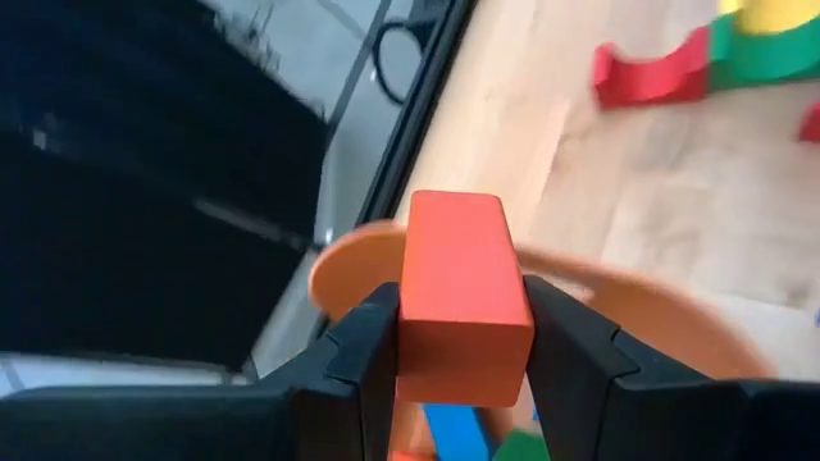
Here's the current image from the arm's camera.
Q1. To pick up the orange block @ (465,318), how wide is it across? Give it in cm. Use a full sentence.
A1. To grasp the orange block @ (465,318), the gripper must open about 2.8 cm.

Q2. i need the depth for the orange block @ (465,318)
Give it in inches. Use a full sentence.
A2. The orange block @ (465,318) sits 3.5 in from the camera.

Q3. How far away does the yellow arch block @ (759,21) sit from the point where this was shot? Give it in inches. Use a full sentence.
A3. Relative to the camera, the yellow arch block @ (759,21) sits at a depth of 9.3 in.

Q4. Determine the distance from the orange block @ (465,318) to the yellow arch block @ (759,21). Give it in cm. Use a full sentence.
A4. From the orange block @ (465,318) to the yellow arch block @ (759,21) it is 27.8 cm.

